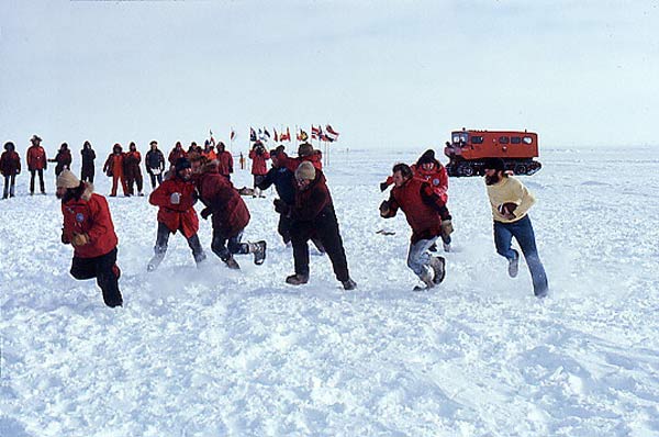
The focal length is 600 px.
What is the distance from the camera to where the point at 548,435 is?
3.17 metres

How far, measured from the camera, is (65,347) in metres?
4.55

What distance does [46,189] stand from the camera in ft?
67.4

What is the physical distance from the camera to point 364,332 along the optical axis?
4809 millimetres

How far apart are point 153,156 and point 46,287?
11.4 m

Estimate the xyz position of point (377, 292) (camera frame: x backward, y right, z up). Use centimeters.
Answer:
(-611, 48, -75)

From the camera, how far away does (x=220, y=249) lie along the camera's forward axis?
22.6 ft

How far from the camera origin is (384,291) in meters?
6.18

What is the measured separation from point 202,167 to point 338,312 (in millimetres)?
2521

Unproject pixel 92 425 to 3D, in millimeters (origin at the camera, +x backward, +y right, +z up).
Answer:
(-3355, -1319, -1154)

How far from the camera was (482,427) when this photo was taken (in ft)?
10.7

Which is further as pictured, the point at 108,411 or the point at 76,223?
the point at 76,223

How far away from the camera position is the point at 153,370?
4090mm

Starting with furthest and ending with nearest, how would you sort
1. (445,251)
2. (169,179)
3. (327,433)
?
(445,251), (169,179), (327,433)

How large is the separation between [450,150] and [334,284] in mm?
25081

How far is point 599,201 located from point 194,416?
568 inches

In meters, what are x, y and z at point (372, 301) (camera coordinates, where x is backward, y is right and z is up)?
(-5.75, 0.41, -0.79)

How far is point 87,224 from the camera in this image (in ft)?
17.6

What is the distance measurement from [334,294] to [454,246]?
3542 mm

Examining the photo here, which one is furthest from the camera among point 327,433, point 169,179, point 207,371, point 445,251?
point 445,251

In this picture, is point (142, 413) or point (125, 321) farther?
point (125, 321)

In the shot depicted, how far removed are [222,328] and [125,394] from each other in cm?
131
